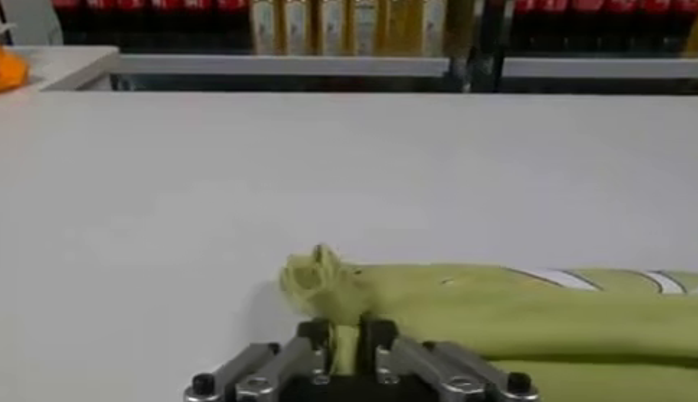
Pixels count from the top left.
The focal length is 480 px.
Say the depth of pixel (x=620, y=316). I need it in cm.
23.1cm.

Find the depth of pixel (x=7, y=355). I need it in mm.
219mm.

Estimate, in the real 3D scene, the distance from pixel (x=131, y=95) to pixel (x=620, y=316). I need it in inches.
20.6in.

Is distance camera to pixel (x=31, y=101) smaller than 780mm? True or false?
True.

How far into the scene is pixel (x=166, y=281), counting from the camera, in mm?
272mm.

